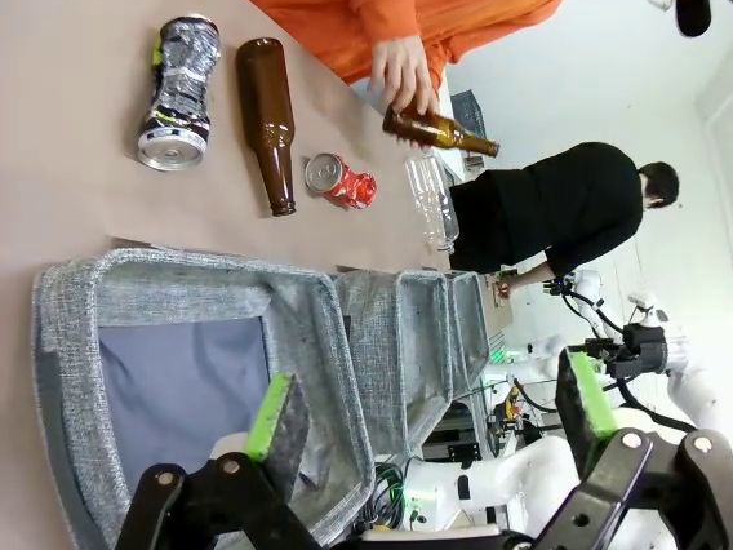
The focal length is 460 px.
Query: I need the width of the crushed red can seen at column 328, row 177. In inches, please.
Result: Around 1.8 inches
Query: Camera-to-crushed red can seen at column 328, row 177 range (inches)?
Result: Around 22.9 inches
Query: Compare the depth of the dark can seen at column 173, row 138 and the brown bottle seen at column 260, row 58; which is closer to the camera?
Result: The dark can
